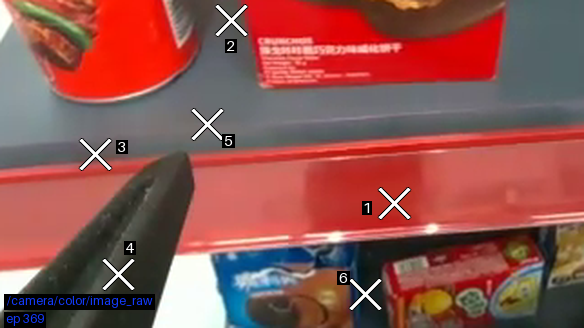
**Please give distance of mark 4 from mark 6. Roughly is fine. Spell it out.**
fifty-five centimetres

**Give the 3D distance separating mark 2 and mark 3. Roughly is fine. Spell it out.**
nine centimetres

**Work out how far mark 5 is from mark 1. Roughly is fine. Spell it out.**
eight centimetres

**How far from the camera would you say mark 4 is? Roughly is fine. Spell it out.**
ten centimetres

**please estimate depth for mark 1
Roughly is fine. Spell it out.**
twenty-four centimetres

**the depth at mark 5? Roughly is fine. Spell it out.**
twenty-five centimetres

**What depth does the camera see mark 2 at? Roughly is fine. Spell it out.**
thirty centimetres

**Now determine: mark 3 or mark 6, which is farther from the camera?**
mark 6

